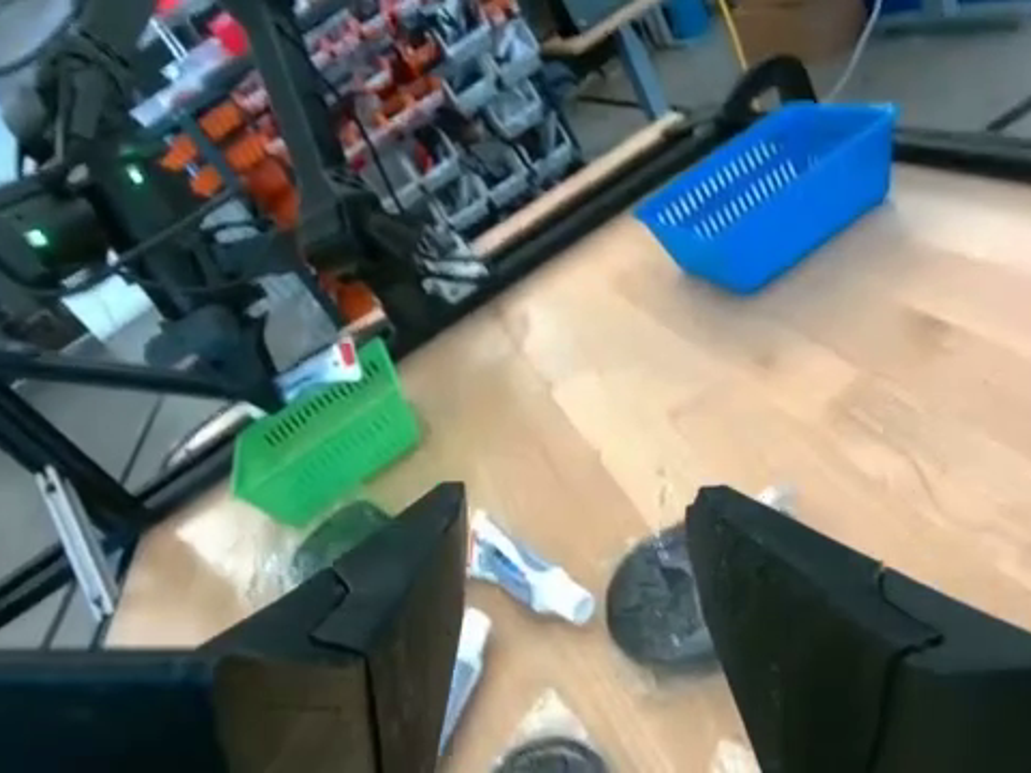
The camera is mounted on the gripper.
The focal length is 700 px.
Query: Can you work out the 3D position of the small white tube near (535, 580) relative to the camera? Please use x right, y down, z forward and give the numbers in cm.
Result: (1.3, 9.2, 34.5)
